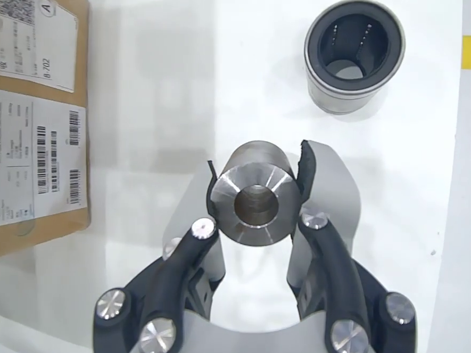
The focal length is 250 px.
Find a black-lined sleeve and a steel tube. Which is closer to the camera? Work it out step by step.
Black-lined sleeve: pixel (352, 60), depth ≈ 18.9 cm
Steel tube: pixel (257, 204), depth ≈ 10.3 cm
Comparison: 10.3 < 18.9
Answer: steel tube
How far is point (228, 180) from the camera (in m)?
0.098
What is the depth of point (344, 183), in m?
0.092
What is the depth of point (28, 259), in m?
0.285
